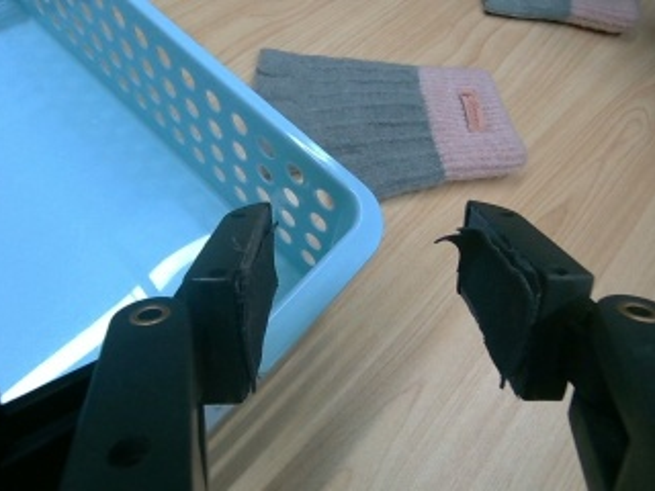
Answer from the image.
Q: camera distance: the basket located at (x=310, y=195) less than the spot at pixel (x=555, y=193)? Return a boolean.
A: true
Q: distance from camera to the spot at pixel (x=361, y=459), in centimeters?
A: ~18.7 cm
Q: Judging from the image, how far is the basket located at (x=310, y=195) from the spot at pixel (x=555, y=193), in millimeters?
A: ~175 mm
